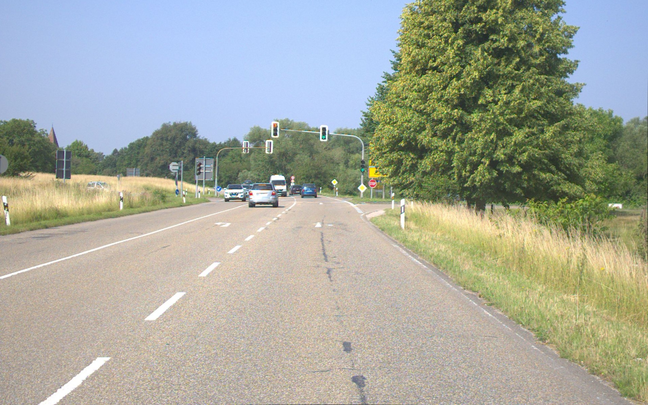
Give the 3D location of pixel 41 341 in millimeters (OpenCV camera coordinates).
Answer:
(-2638, 1332, 10884)

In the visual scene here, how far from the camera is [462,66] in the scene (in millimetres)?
50778

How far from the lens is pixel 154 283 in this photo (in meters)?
17.1

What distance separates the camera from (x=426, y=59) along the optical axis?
52.6 meters

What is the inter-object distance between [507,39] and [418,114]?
5.11 m

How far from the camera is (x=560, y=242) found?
2202cm

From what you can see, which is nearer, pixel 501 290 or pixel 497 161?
pixel 501 290

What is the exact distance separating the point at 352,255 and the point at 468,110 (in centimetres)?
2678

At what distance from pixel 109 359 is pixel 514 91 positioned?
136 feet

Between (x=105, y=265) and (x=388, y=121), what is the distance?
3809 centimetres

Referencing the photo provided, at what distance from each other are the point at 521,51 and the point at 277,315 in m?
40.2

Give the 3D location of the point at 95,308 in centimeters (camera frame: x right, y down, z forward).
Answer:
(-266, 129, 1359)

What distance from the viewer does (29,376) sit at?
29.1ft

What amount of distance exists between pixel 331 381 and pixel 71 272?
11.0m

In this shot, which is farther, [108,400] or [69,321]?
[69,321]

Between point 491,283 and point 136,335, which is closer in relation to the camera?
point 136,335

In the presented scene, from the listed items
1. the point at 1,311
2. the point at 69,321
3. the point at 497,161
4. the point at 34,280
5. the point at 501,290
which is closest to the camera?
the point at 69,321

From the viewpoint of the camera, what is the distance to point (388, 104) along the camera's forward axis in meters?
54.0

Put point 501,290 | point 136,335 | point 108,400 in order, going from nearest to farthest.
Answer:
point 108,400, point 136,335, point 501,290

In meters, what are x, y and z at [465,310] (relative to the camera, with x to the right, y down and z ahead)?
(1.73, 1.34, 13.94)

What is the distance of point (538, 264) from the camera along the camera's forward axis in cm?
2179

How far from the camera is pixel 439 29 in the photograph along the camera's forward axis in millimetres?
52445

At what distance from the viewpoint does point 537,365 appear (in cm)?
984
